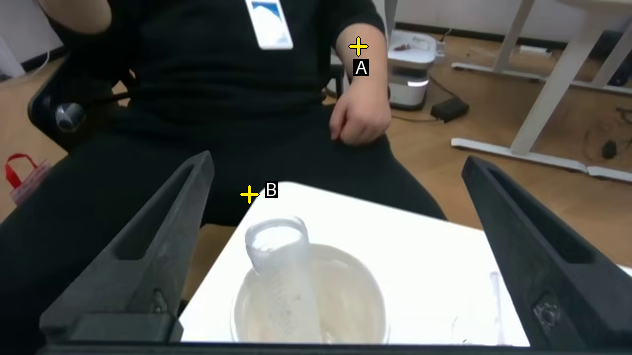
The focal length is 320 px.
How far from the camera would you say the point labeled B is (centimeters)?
51 centimetres.
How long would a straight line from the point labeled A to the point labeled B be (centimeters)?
34 centimetres.
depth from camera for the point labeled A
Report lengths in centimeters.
60 centimetres.
